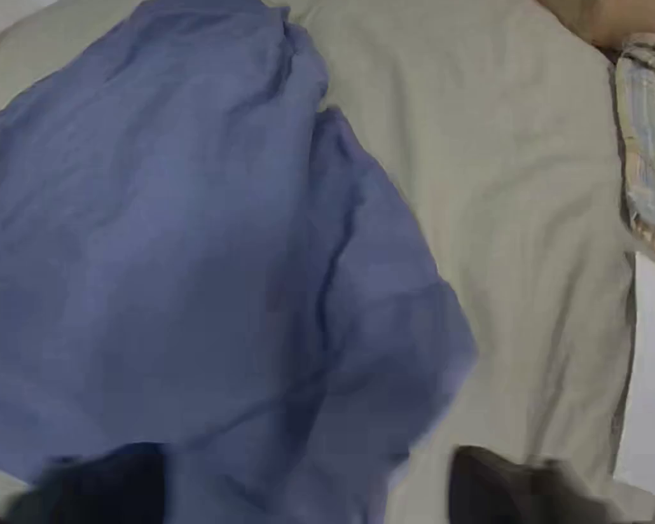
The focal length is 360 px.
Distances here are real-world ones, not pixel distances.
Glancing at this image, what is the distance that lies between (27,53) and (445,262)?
801 millimetres

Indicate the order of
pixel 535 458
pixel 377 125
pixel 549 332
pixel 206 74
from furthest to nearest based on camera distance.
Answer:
pixel 206 74
pixel 377 125
pixel 549 332
pixel 535 458

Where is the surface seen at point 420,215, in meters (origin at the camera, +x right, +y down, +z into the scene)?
(0.056, -0.029, 0.214)

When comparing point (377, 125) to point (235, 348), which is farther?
point (377, 125)

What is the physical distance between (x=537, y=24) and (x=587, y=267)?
40.9cm

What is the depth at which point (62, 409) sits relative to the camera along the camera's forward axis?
0.167 metres

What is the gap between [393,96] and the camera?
0.902 feet

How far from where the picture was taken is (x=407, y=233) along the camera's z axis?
7.97 inches

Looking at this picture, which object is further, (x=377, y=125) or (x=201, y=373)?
(x=377, y=125)

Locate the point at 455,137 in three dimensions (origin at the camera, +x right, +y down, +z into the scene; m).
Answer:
(0.095, -0.094, 0.251)

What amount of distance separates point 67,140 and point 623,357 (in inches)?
18.15

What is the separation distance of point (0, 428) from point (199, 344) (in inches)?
7.30

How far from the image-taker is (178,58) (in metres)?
0.306

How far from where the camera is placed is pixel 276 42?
0.301 m

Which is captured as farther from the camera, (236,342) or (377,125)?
(377,125)

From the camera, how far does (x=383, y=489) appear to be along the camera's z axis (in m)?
0.141

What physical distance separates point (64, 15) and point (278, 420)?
0.949 metres

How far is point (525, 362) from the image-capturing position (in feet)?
0.553

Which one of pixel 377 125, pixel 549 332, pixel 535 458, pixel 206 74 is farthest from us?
pixel 206 74

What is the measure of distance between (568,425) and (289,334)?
158mm

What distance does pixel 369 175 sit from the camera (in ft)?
0.725

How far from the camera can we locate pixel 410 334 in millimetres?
173

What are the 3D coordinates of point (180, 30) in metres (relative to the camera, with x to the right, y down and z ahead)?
(-0.157, -0.261, 0.328)
